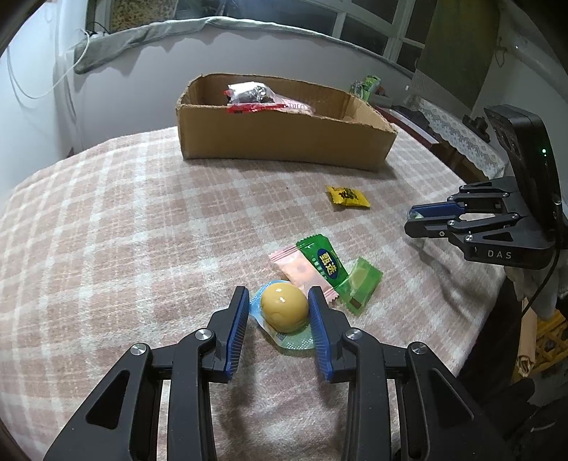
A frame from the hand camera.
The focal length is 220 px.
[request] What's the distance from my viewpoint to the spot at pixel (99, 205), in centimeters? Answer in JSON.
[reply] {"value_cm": 15.5}
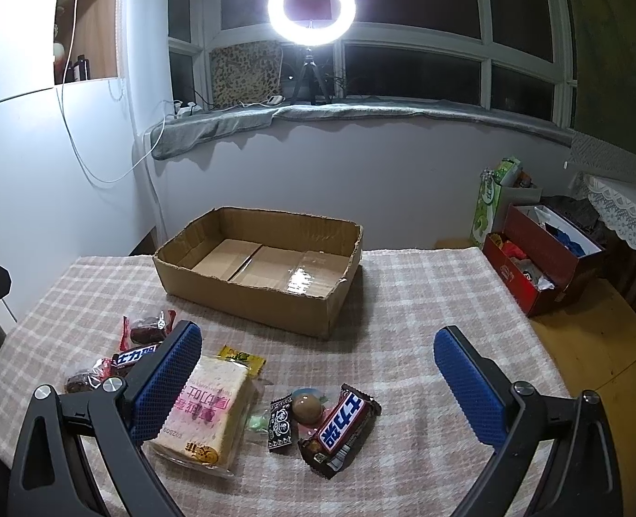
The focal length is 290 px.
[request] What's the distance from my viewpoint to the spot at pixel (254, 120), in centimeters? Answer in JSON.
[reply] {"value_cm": 70.1}
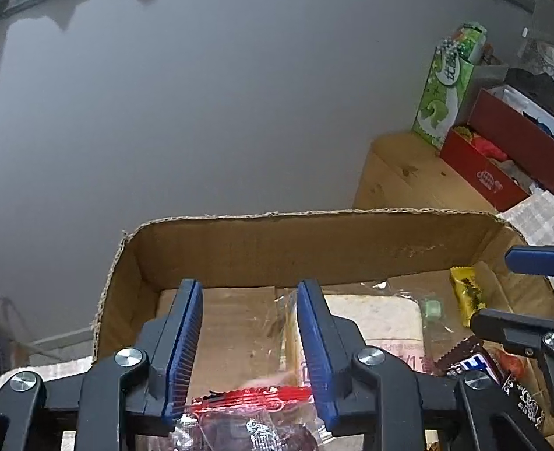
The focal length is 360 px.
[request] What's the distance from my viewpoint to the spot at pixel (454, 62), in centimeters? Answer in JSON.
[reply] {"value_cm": 68.0}
